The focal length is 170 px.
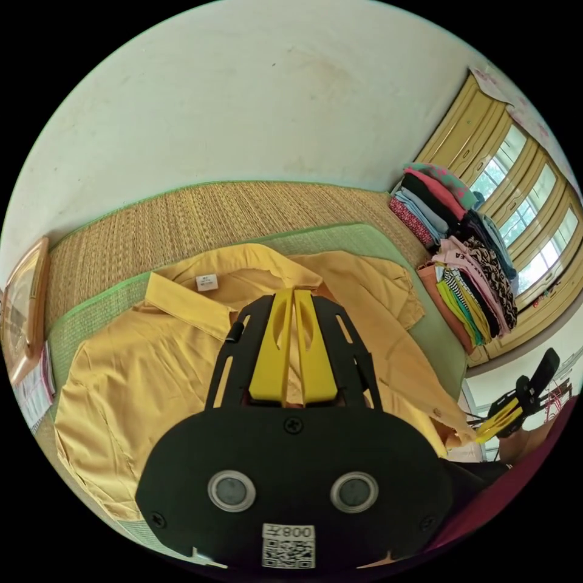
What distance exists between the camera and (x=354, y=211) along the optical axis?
2.091 ft

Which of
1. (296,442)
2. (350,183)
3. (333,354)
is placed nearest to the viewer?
(296,442)

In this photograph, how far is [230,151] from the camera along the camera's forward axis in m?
0.377

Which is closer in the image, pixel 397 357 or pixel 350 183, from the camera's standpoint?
pixel 397 357

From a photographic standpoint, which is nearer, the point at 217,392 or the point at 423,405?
the point at 217,392

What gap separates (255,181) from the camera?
51.1 centimetres

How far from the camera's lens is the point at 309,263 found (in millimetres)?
394

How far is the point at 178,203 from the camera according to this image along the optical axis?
1.195 ft

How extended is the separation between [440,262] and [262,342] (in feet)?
2.316

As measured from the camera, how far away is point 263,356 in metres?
0.076

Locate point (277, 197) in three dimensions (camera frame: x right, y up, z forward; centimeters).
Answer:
(-4.9, 32.4, 50.0)

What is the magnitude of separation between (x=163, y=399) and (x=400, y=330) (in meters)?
0.515

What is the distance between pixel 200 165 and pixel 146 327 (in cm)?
45.0

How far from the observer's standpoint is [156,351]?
213 mm

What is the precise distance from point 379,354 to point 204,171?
67.9 centimetres

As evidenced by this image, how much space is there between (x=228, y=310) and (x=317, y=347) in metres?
0.218

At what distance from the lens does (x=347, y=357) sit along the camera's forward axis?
75 mm

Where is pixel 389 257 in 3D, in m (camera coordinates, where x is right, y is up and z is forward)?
(0.348, 0.144, 0.552)

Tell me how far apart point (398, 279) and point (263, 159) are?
598 millimetres

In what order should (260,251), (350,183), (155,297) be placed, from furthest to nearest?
(350,183) → (260,251) → (155,297)

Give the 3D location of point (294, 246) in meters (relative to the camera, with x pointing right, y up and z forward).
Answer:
(0.004, 0.124, 0.412)

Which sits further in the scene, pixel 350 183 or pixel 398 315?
pixel 350 183

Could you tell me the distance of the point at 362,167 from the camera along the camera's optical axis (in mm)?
715
